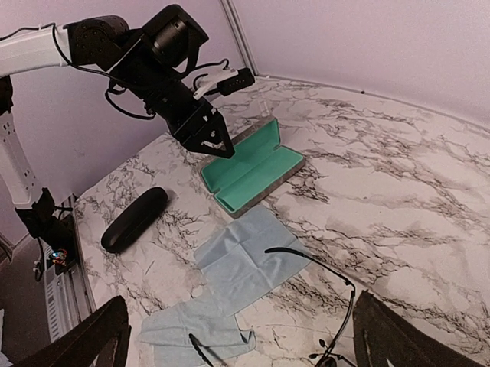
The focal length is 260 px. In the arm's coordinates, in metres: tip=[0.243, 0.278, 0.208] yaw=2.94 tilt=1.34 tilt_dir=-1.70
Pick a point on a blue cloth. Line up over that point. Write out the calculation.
Blue cloth: pixel (240, 273)
Spot straight below the gripper: below the image
Gap right in the image: about -0.064 m
Gap up in the image: about 0.140 m
Image right, in the arm's axes = (cos(yaw), sin(yaw)) = (cos(2.94), sin(2.94)) = (-0.980, 0.200)
Image up, in the arm's axes = (-sin(yaw), cos(yaw)) = (-0.200, -0.980)
Move = gap right * image right + gap up * image up = -0.064 * (-0.980, 0.200) + 0.140 * (-0.200, -0.980) = (0.035, -0.150) m
Goal = tip + move = (0.243, 0.278) + (0.035, -0.150) = (0.278, 0.128) m
Length of the move = sqrt(0.035^2 + (-0.150)^2) = 0.154 m
Lined up already (within 0.02 m)? 0.154 >= 0.02, so no
